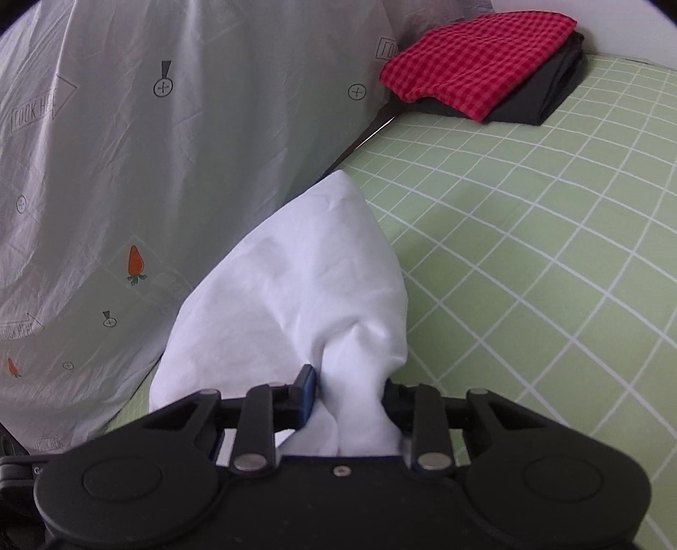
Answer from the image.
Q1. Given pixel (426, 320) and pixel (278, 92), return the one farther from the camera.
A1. Pixel (278, 92)

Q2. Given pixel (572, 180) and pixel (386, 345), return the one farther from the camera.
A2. Pixel (572, 180)

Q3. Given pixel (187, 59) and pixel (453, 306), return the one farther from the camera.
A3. Pixel (187, 59)

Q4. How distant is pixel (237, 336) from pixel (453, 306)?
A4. 145mm

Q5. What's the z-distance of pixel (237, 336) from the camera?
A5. 150mm

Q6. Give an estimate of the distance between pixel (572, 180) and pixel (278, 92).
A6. 376mm

